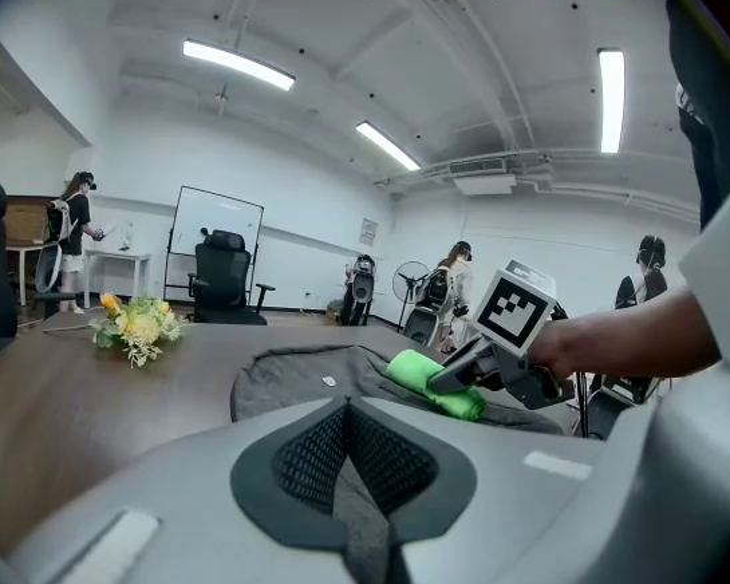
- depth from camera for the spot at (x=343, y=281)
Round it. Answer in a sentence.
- Relative to the camera, the spot at (x=343, y=281) sits at a depth of 14 ft.
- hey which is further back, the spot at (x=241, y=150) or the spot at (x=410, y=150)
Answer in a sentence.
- Seen from the camera, of the spot at (x=241, y=150) and the spot at (x=410, y=150) the further one is the spot at (x=410, y=150).
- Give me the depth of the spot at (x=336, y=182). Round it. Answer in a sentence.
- Along the camera's viewing axis, the spot at (x=336, y=182) is 12 ft out.
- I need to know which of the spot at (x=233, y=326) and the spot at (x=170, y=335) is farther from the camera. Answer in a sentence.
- Ranking the spot at (x=233, y=326) and the spot at (x=170, y=335) by depth, the farther comes out as the spot at (x=233, y=326).
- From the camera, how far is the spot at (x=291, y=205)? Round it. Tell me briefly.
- The spot at (x=291, y=205) sits 10 ft from the camera.
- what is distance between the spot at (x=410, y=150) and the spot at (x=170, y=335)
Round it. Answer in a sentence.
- The straight-line distance between the spot at (x=410, y=150) and the spot at (x=170, y=335) is 13 ft.
